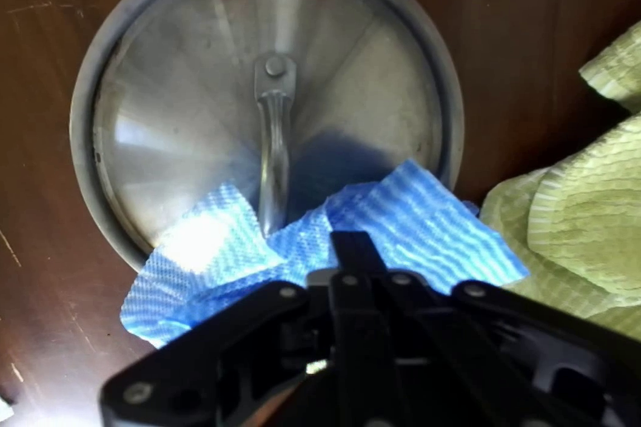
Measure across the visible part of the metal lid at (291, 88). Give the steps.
True size: about 17.7 cm
Edge pixels: (71, 146), (445, 49)
Size in pixels = sqrt((445 - 71)^2 + (146 - 49)^2) = 386 px
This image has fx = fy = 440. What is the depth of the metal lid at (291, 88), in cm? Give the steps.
Distance = focal length * true size / size in pixels = 440 * 17.7 / 386 = 20.2 cm
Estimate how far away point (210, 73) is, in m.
0.206
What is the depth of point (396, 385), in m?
0.079
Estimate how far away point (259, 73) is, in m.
0.196
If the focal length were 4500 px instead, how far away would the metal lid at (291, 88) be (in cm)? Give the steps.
Distance = focal length * true size / size in pixels = 4500 * 17.7 / 386 = 206.3 cm
